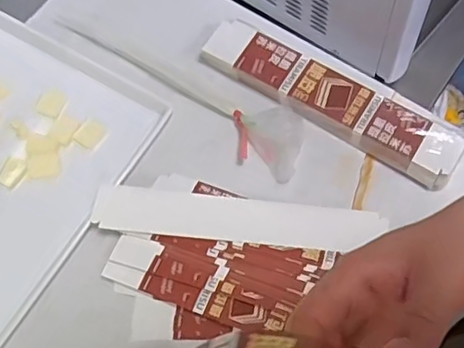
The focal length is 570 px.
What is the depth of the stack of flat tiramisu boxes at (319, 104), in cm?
72.4
